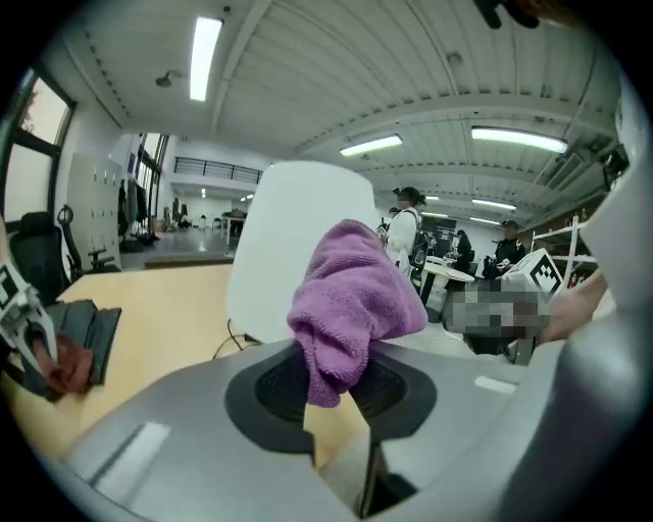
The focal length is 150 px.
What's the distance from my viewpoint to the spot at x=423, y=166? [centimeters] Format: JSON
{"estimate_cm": 291.2}
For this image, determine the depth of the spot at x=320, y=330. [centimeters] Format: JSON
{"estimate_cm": 9.0}
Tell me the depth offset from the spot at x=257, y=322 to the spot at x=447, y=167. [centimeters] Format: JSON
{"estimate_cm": 241.8}
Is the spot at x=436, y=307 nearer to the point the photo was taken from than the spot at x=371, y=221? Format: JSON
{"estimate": false}
